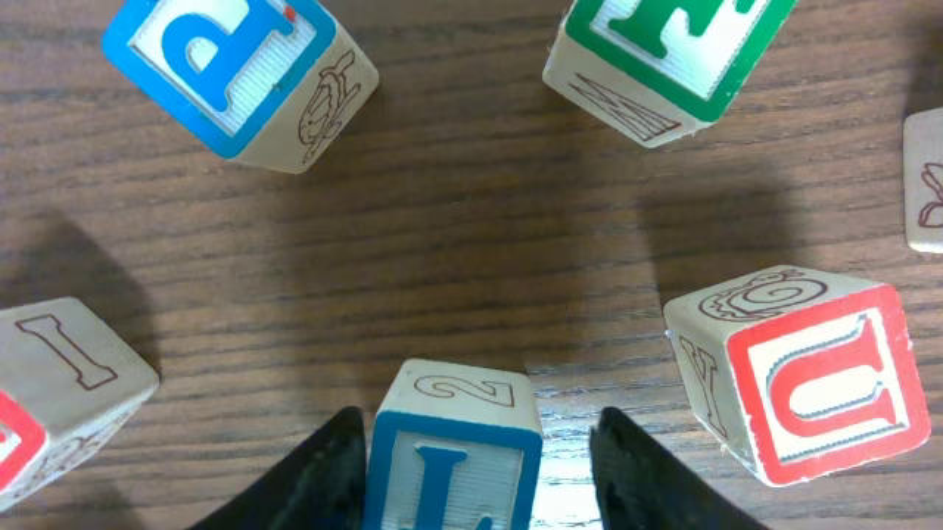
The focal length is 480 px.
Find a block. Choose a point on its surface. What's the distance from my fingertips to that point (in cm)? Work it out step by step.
Where the fingertips would meet: pixel (470, 434), depth: about 9.5 cm
Block: pixel (790, 339), depth: about 8.1 cm
Forward = object depth - fingertip depth = 8.1 - 9.5 = -1.4 cm
Right of the fingertips: about 5.5 cm
Down from the fingertips: about -2.1 cm
Distance = sqrt(forward^2 + right^2 + down^2) = sqrt((-1.4)^2 + 5.5^2 + (-2.1)^2) = 6.1 cm
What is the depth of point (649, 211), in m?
0.109
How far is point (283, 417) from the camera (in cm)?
11.6
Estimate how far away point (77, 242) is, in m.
0.113
